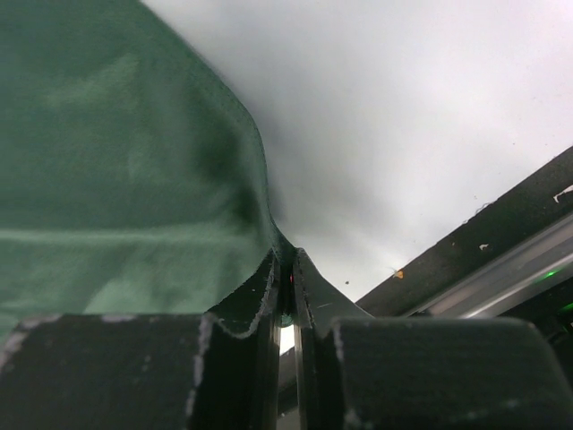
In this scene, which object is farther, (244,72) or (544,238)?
(544,238)

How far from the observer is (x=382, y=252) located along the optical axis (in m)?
0.167

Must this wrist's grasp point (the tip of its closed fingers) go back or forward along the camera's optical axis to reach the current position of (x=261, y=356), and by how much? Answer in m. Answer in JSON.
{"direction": "back", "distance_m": 0.087}

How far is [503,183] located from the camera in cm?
13.6

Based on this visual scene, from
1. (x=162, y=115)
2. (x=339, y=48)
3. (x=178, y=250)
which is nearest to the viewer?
(x=339, y=48)

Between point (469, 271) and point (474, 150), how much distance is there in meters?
0.072

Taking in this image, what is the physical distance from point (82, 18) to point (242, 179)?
8.7 cm

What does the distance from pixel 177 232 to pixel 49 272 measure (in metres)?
0.102

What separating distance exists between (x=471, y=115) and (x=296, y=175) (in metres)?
0.072

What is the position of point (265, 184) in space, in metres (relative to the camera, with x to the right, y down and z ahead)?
(-0.011, -0.013, 0.155)

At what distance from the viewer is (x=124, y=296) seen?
0.722 feet

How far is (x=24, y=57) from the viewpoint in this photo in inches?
5.59

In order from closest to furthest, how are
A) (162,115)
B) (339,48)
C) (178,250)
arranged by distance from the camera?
1. (339,48)
2. (162,115)
3. (178,250)

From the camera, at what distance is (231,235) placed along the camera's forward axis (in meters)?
0.177

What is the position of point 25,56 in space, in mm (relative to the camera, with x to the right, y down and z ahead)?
(-109, -64, 142)

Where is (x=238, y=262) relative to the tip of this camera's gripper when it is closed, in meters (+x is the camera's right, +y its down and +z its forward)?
(-0.026, 0.009, 0.032)

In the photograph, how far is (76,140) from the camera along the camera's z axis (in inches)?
6.39

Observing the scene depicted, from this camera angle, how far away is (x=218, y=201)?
0.559 feet

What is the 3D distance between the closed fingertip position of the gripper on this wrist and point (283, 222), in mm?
25

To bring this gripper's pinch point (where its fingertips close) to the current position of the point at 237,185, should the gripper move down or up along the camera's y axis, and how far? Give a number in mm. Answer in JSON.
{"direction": "up", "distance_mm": 30}

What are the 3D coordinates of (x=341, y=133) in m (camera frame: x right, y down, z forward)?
(0.021, -0.033, 0.142)

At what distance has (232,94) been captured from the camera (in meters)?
0.140

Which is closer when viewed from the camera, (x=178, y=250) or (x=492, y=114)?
(x=492, y=114)

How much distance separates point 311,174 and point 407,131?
0.043 meters

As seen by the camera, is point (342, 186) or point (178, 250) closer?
point (342, 186)

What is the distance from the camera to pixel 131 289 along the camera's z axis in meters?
0.216
